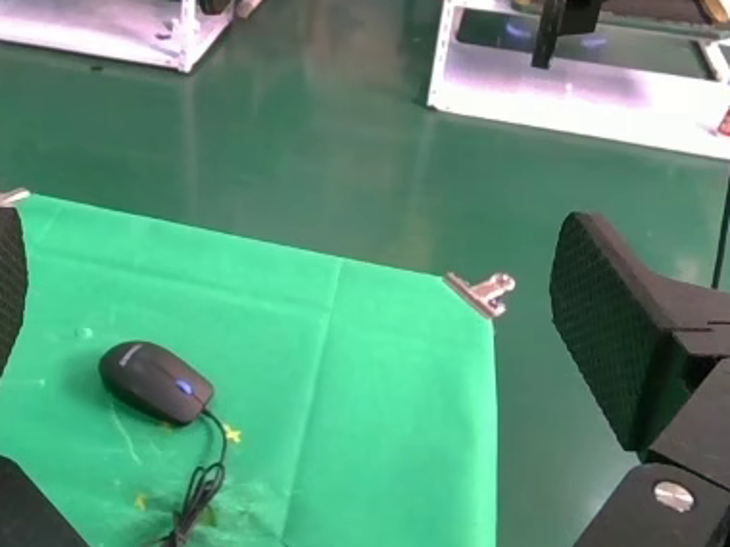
Query: How wide is the black mouse, so I know how far to open the claw (cm)?
Result: Best guess: 5.2 centimeters.
Query: What's your best estimate of how long the black mouse is (cm)?
Result: It measures roughly 9.7 centimeters.
